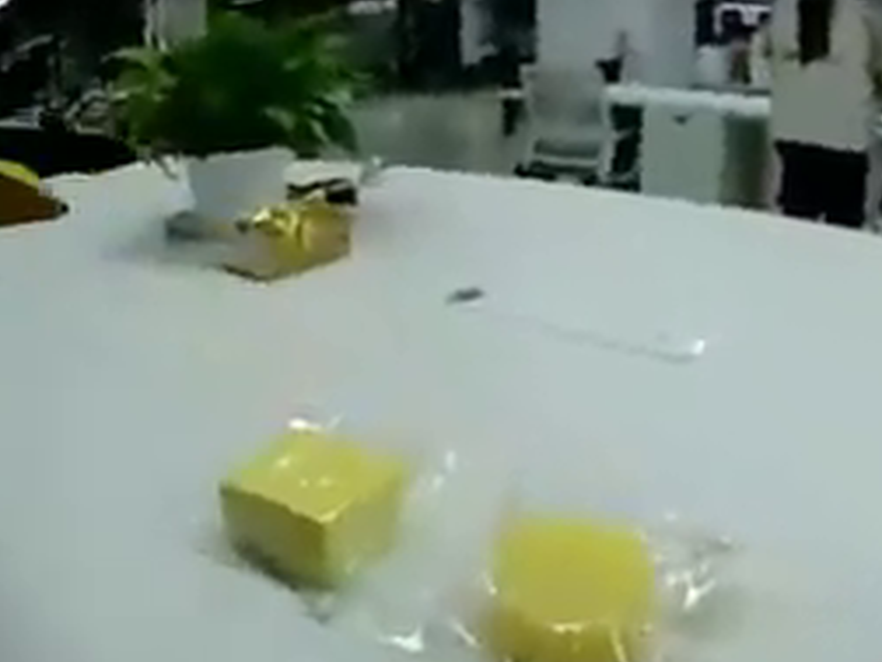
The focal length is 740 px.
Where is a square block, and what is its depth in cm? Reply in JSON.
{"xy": [313, 502], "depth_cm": 36.5}
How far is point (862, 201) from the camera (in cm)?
251.9
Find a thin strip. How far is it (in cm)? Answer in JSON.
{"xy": [575, 323], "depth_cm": 68.5}
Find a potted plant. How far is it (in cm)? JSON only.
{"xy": [232, 96], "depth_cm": 88.3}
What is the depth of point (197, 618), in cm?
34.2
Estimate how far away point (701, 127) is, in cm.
302.6
